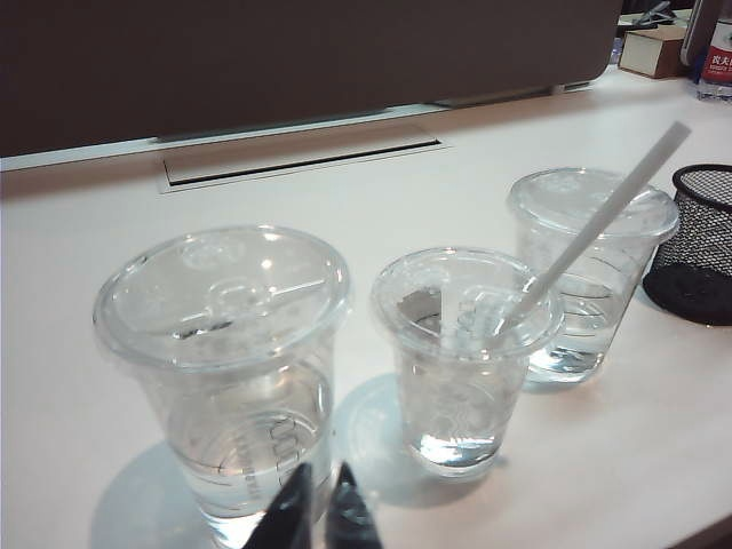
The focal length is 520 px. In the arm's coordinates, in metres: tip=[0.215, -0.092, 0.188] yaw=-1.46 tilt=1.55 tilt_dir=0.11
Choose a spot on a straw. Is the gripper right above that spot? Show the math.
Straw: pixel (603, 217)
Going straight down, the gripper lands: below the picture
Error right in the picture ≈ 0.101 m
Error up in the picture ≈ 0.136 m
Picture right, in the arm's axes = (cos(yaw), sin(yaw)) = (cos(-1.46), sin(-1.46)) = (0.111, -0.994)
Picture up, in the arm's axes = (-sin(yaw), cos(yaw)) = (0.994, 0.111)
Move = error right * picture right + error up * picture up = 0.101 * (0.111, -0.994) + 0.136 * (0.994, 0.111) = (0.146, -0.085) m
Goal = tip + move = (0.215, -0.092) + (0.146, -0.085) = (0.361, -0.177) m
Length of the move = sqrt(0.146^2 + (-0.085)^2) = 0.169 m
Lined up (within 0.02 m)? 0.169 >= 0.02, so no
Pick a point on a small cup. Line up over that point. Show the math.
Small cup: pixel (440, 300)
Going straight down, the gripper lands: below the picture
Error right in the picture ≈ 0.038 m
Error up in the picture ≈ 0.157 m
Picture right, in the arm's axes = (cos(yaw), sin(yaw)) = (cos(-1.46), sin(-1.46)) = (0.111, -0.994)
Picture up, in the arm's axes = (-sin(yaw), cos(yaw)) = (0.994, 0.111)
Move = error right * picture right + error up * picture up = 0.038 * (0.111, -0.994) + 0.157 * (0.994, 0.111) = (0.160, -0.020) m
Goal = tip + move = (0.215, -0.092) + (0.160, -0.020) = (0.375, -0.112) m
Length of the move = sqrt(0.160^2 + (-0.020)^2) = 0.161 m
Lined up already (within 0.02 m)? 0.161 >= 0.02, so no
